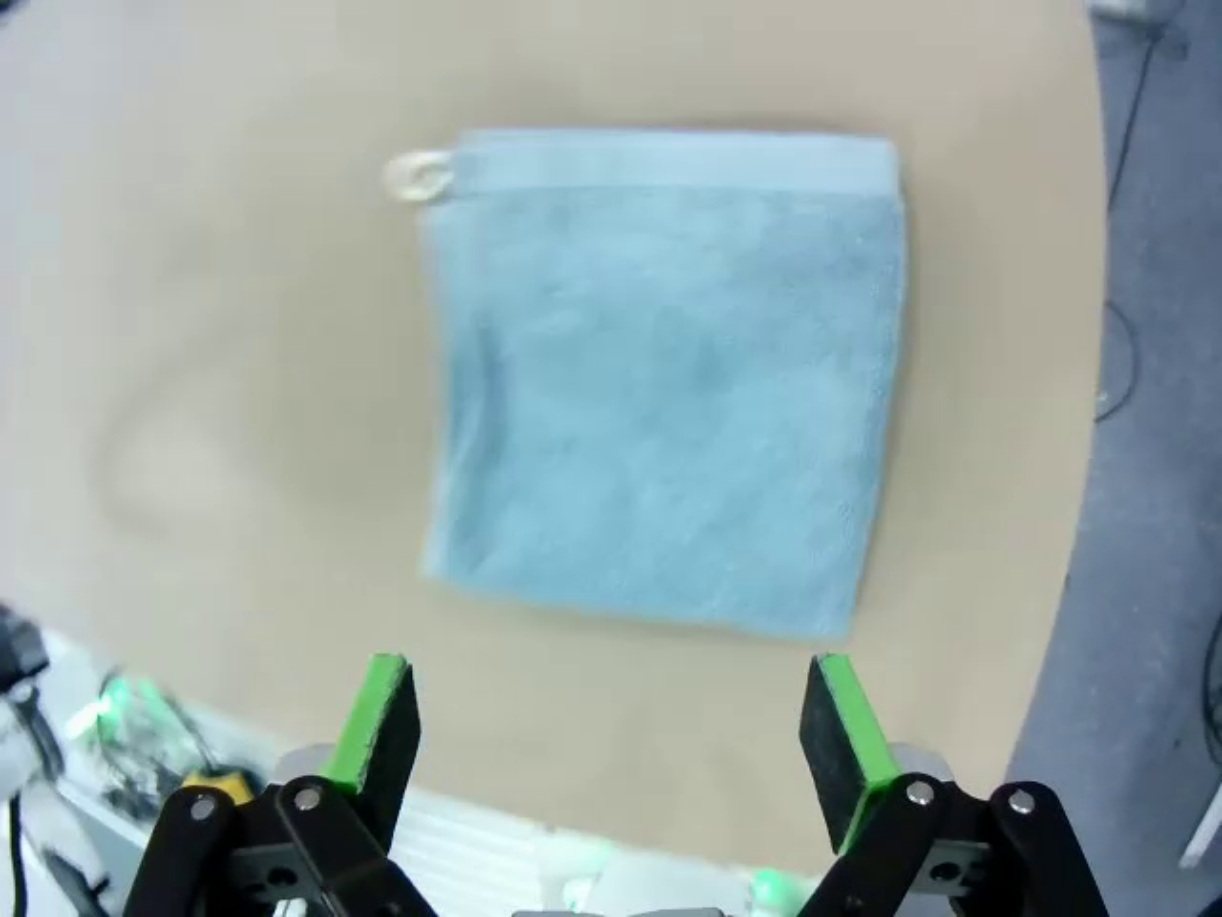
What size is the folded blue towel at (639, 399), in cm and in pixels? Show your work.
True size ≈ 18.1 cm
Edge pixels: (633, 617), (648, 131)
Size in the image = √((648 - 633)² + (617 - 131)²) = 486 px
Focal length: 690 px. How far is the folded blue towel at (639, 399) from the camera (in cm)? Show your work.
Distance from the camera = focal length · true size / size in the image = 690 · 18.1 / 486 = 25.7 cm
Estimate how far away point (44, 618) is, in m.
0.505
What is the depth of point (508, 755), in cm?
34.3
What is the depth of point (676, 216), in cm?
22.8
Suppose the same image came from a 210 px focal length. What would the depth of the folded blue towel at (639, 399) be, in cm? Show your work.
Distance from the camera = focal length · true size / size in the image = 210 · 18.1 / 486 = 7.8 cm
